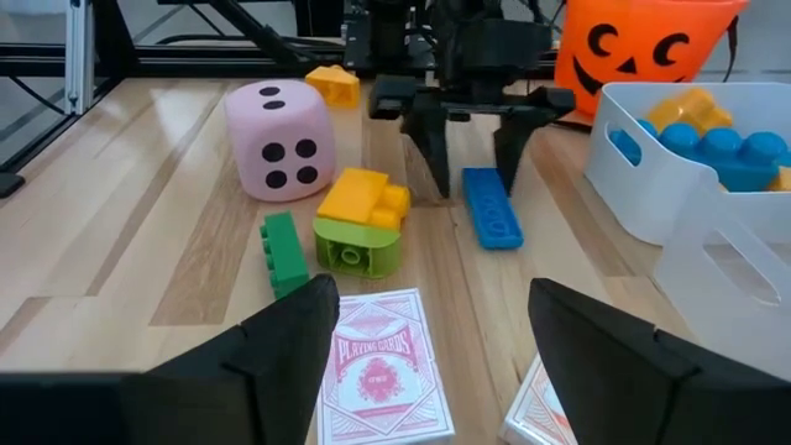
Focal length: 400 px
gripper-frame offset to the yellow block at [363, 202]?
Left by 3.5 centimeters / down by 3.5 centimeters / forward by 19.2 centimeters
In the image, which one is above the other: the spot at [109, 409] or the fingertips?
The fingertips
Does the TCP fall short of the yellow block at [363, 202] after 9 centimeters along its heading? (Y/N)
Y
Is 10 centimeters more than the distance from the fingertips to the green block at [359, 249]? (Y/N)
N
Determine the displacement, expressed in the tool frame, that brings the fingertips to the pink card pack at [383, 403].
Left by 1.7 centimeters / down by 10.0 centimeters / forward by 6.1 centimeters
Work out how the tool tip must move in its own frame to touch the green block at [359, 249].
Left by 3.6 centimeters / down by 5.8 centimeters / forward by 15.9 centimeters
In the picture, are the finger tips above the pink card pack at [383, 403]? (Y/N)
Y
